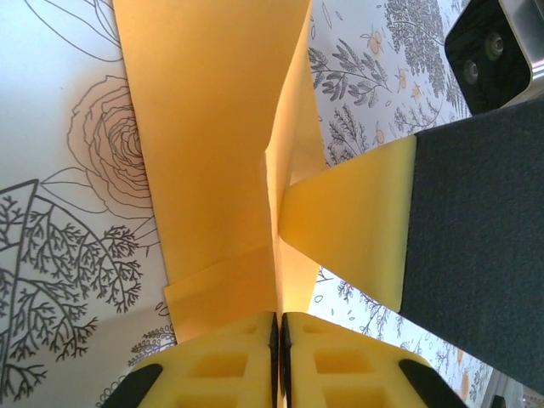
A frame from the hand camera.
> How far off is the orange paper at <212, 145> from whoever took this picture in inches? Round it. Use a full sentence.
The photo places the orange paper at <212, 145> at a depth of 4 in.
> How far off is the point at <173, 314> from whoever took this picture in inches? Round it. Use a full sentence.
The photo places the point at <173, 314> at a depth of 4 in.
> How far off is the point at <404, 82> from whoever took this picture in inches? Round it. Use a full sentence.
The photo places the point at <404, 82> at a depth of 10 in.
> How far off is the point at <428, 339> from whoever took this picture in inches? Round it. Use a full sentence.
The photo places the point at <428, 339> at a depth of 10 in.
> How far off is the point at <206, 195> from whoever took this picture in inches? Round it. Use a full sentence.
The photo places the point at <206, 195> at a depth of 4 in.
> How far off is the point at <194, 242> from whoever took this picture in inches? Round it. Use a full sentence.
The photo places the point at <194, 242> at a depth of 4 in.
